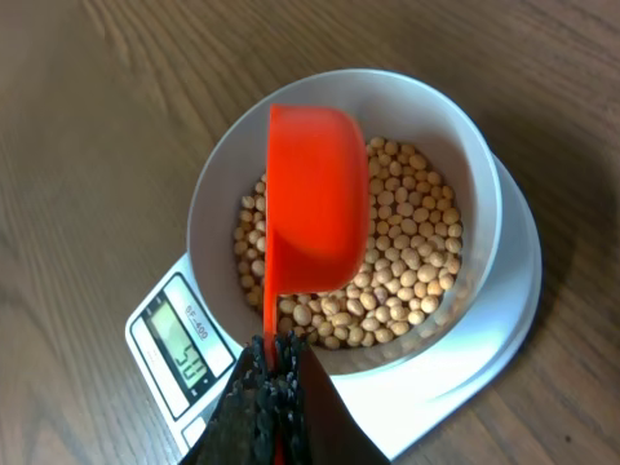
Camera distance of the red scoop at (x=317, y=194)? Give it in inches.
It's 4.7 in away.

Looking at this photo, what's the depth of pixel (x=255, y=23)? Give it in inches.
That's 12.3 in.

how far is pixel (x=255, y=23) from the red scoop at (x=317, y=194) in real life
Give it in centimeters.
They're about 24.5 cm apart.

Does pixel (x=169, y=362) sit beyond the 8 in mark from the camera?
Yes

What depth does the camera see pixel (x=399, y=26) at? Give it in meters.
About 0.267 m.

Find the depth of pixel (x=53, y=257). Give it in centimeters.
Roughly 32.2 cm.

